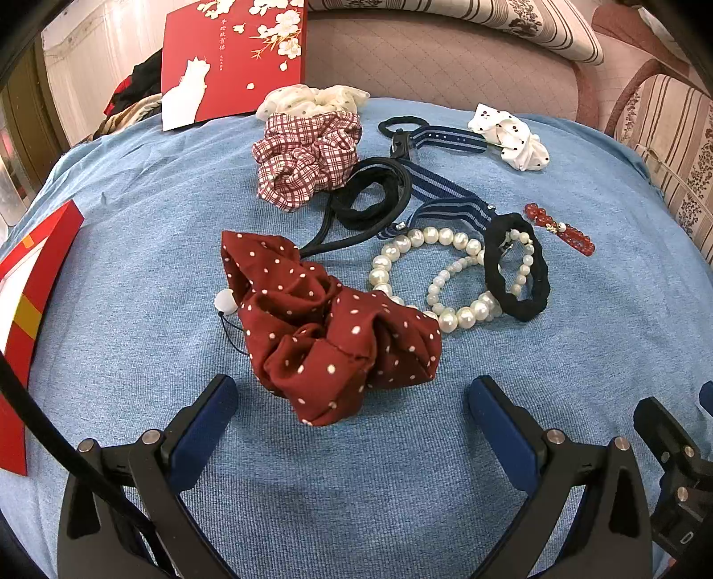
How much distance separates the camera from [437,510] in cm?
7.5

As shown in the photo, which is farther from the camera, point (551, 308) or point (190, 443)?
point (551, 308)

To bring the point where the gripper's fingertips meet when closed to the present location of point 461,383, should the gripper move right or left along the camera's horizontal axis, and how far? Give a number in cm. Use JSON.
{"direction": "right", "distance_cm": 4.5}

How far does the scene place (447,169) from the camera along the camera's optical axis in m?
0.19

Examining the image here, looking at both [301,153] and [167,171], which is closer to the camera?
[301,153]

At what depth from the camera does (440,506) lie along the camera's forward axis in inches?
2.98

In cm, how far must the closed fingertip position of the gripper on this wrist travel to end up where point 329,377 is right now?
6.6

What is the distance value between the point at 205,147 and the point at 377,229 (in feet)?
0.78

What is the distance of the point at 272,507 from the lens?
0.247 ft

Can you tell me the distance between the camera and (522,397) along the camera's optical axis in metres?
0.10

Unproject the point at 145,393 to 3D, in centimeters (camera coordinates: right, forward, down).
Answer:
(-9.9, 9.6, 4.5)

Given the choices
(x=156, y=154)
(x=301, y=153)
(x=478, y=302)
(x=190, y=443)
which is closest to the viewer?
(x=190, y=443)

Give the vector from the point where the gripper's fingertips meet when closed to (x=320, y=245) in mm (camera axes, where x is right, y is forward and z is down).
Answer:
(-17, 8, -62)

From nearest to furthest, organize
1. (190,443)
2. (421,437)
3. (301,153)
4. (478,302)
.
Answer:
(190,443), (421,437), (478,302), (301,153)

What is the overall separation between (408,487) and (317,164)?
0.555 ft

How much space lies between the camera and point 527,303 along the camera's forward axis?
0.383ft

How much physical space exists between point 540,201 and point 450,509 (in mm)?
220

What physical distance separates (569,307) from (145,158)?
1.494 feet

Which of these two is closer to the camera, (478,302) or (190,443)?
(190,443)

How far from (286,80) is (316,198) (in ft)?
0.87

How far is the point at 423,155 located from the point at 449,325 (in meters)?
0.16

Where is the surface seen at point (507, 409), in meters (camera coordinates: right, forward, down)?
(0.050, 0.075, 0.037)

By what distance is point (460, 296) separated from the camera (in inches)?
5.09

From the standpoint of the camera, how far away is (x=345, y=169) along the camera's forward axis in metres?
0.15

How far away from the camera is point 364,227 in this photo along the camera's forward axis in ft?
0.51

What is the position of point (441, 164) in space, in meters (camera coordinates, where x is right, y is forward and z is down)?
(0.070, 0.195, -0.108)

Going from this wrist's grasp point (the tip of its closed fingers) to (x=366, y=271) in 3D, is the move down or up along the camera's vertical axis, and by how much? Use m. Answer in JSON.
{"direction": "up", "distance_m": 0.049}
